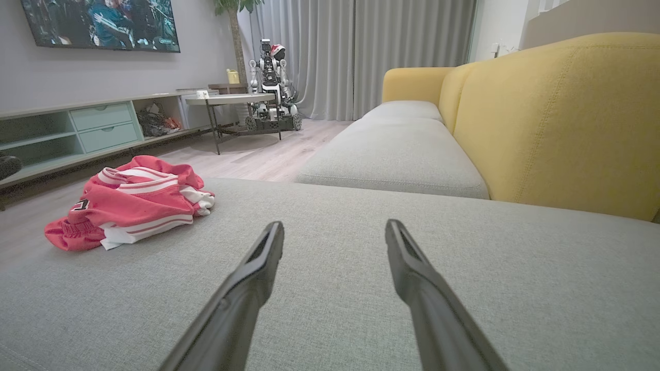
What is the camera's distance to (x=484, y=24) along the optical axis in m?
2.310

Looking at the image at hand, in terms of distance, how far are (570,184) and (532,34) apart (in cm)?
132.5

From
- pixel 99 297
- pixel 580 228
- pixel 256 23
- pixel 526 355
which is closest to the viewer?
pixel 526 355

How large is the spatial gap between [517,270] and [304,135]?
2.851 m

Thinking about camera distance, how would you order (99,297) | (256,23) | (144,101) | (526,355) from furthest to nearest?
1. (256,23)
2. (144,101)
3. (99,297)
4. (526,355)

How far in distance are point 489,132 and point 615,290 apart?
2.087ft

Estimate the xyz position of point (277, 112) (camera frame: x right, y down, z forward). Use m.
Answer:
(-0.609, -1.097, 2.955)

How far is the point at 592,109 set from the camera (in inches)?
18.10

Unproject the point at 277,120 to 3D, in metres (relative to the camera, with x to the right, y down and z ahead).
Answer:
(-0.618, -1.012, 2.970)

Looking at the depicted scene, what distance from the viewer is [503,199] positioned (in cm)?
63.1

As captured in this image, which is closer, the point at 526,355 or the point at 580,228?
the point at 526,355

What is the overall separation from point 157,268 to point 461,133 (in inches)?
52.63

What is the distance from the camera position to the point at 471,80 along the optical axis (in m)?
1.242

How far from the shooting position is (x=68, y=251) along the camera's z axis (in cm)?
37.2

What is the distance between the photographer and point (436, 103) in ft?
8.470

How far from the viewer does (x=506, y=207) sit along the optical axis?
44.5 centimetres

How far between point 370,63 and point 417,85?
119.0 cm

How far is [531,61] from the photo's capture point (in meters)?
0.602

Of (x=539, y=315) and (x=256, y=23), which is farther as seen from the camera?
(x=256, y=23)

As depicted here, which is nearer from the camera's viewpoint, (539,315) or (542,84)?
(539,315)

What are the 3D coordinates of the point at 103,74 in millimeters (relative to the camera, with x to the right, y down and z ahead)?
(-1858, -1087, 2013)

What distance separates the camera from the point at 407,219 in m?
0.397

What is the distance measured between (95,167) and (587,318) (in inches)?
110.92
